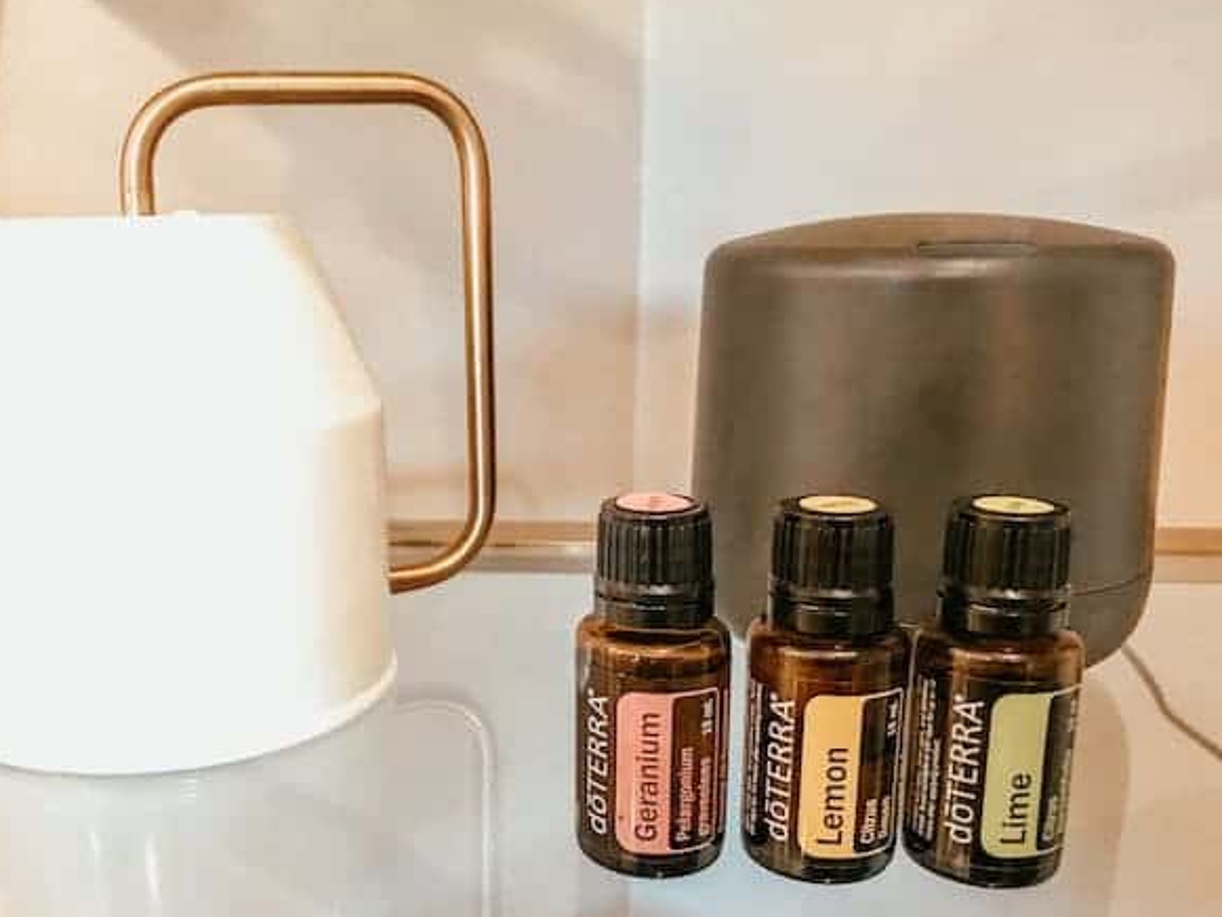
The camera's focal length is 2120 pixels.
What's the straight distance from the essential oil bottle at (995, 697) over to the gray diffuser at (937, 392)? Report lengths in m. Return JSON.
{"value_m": 0.083}
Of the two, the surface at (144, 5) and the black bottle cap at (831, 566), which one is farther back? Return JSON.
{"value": "surface at (144, 5)"}
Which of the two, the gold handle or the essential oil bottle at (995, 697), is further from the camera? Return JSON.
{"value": "gold handle"}
